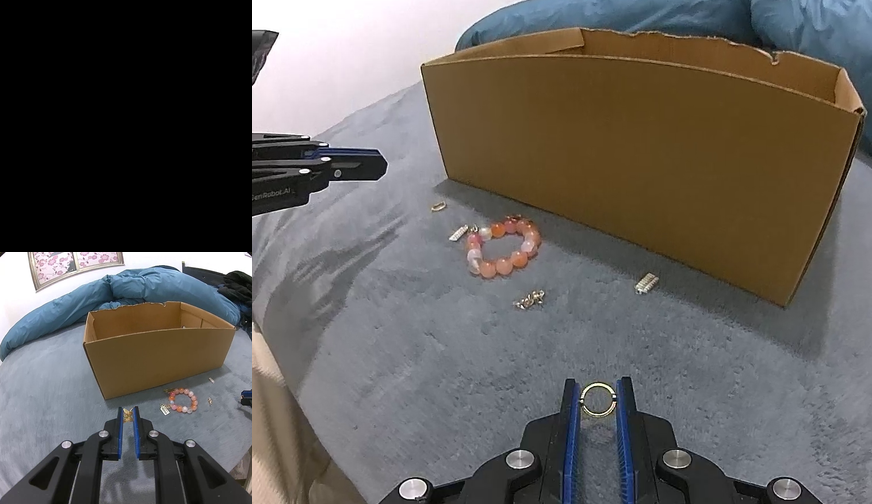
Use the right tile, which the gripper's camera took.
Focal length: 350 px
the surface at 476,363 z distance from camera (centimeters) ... 16.0
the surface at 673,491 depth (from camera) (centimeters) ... 6.2
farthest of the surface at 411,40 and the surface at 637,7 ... surface at 411,40
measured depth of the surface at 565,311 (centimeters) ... 17.9
